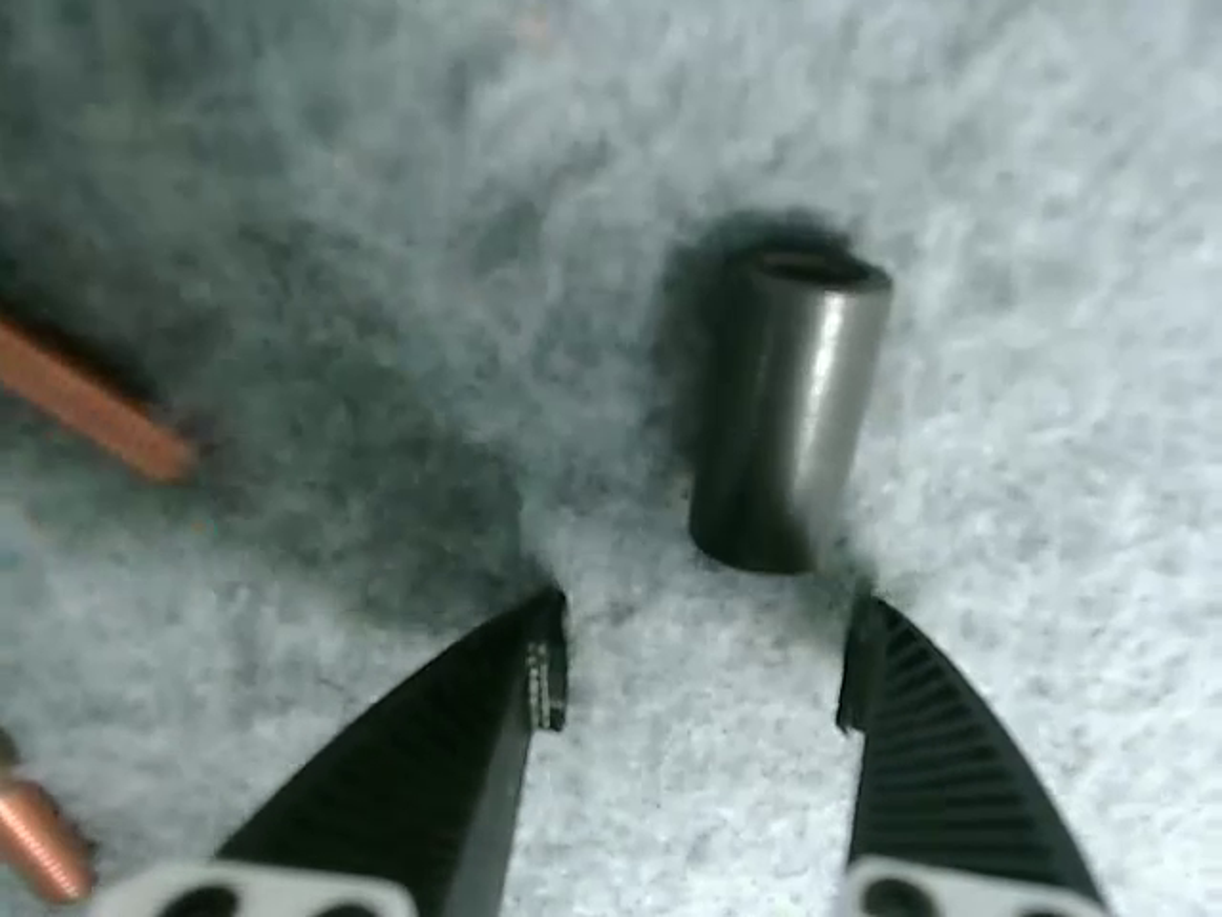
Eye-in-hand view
At full length, the lone sleeve at pixel (787,409) measures close to 4.0 centimetres.
The camera is separated from the lone sleeve at pixel (787,409) by 10.0 centimetres.
To grasp the lone sleeve at pixel (787,409), the gripper must open about 1.9 centimetres.
